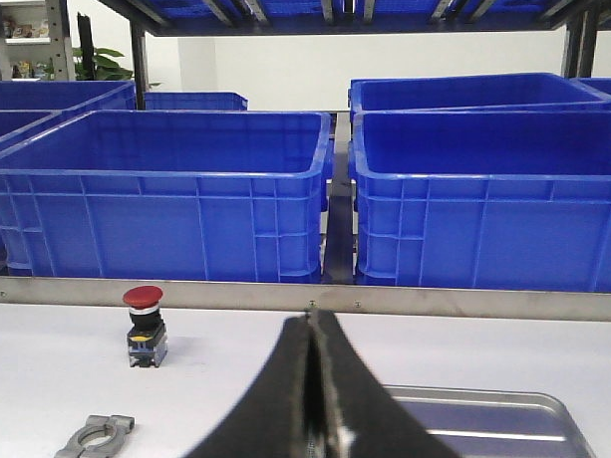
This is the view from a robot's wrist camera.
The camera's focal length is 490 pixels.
Question: Need depth of point (275, 358) from the camera.
Answer: 9.2 centimeters

Question: Estimate the extra distance from the camera to point (467, 303) compared with point (487, 376).
Answer: 10.6 centimeters

Question: So how far away from us is point (517, 309) in this picture?
Answer: 58.8 centimeters

